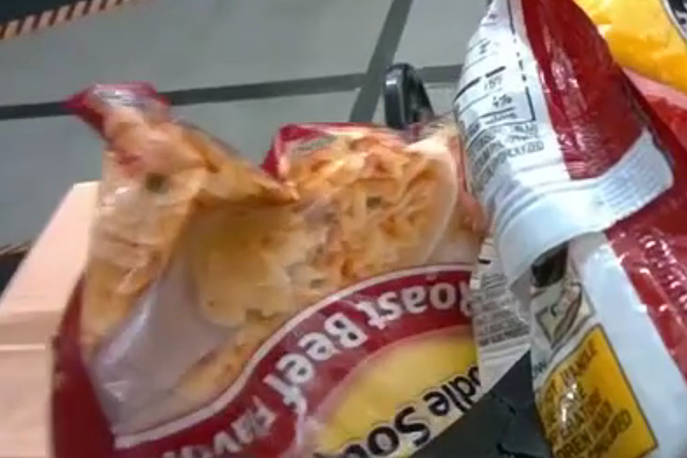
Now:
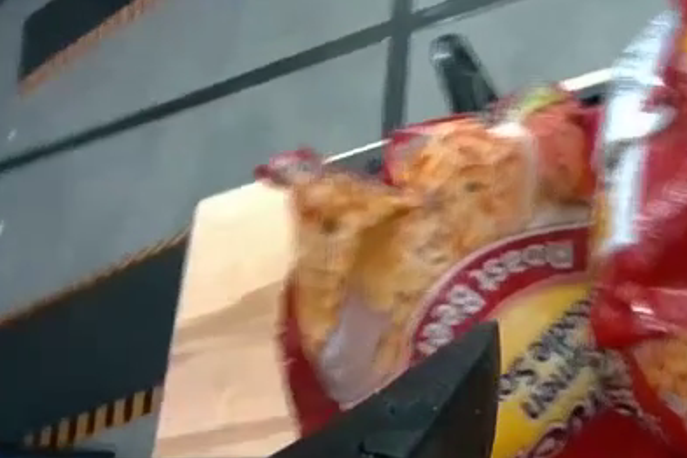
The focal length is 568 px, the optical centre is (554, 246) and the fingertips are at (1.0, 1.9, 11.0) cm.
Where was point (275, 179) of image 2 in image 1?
[92, 114]
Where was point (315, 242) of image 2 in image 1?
[129, 200]
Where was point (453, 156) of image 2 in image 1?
[357, 163]
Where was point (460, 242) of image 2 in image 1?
[350, 265]
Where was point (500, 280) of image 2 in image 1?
[393, 318]
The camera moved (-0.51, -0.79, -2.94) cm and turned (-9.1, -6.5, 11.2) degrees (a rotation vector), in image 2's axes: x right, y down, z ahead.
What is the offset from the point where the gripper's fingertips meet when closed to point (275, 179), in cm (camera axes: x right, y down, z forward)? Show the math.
Same point in image 1: (92, 114)
Lens distortion: small
With the camera's turn undone = (92, 114) rotated by (9.1, 6.5, -11.2) degrees = (152, 115)
Parallax in x = 152 - 275 = -123 px
Pixels from centre = 152 - 554 = -402 px
Depth = (focal length * move right - pixels from centre * move ahead) / parallax = (568 * (-0.51) - (-402) * (-2.94)) / (-123) = (-289.68 - 1181.88) / (-123) = -1471.56 / (-123) = 12.0 cm
Right of the camera = (x - centre x) * depth / focal length = (275 - 554) * 12.0 / 568 = -5.9 cm
Down from the camera = (y - centre y) * depth / focal length = (179 - 246) * 12.0 / 568 = -1.4 cm
Offset = (right, down, depth) - fingertips = (-5.9, -1.4, 12.0) - (1.0, 1.9, 11.0) = (-6.9, -3.3, 1.0) cm
If I closed now, would that point be between the fingertips? no
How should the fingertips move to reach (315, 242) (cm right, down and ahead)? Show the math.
Same point in image 1: (129, 200)
Lens distortion: small
With the camera's turn undone = (129, 200) rotated by (9.1, 6.5, -11.2) degrees = (208, 188)
Parallax in x = 208 - 315 = -107 px
Pixels from centre = 208 - 554 = -346 px
Depth = (focal length * move right - pixels from centre * move ahead) / parallax = (568 * (-0.51) - (-346) * (-2.94)) / (-107) = (-289.68 - 1017.24) / (-107) = -1306.92 / (-107) = 12.2 cm
Right of the camera = (x - centre x) * depth / focal length = (315 - 554) * 12.2 / 568 = -5.1 cm
Down from the camera = (y - centre y) * depth / focal length = (242 - 246) * 12.2 / 568 = -0.1 cm
Offset = (right, down, depth) - fingertips = (-5.1, -0.1, 12.2) - (1.0, 1.9, 11.0) = (-6.1, -2.0, 1.2) cm
If I closed now, would that point be between the fingertips? no
